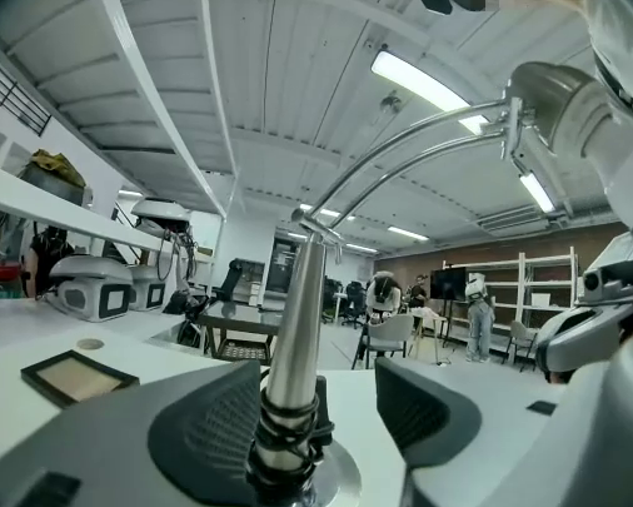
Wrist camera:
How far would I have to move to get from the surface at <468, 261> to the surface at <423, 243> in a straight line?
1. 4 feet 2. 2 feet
1.
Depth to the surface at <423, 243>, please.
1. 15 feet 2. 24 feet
1.
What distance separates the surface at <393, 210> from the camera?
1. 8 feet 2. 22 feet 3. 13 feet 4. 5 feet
3.
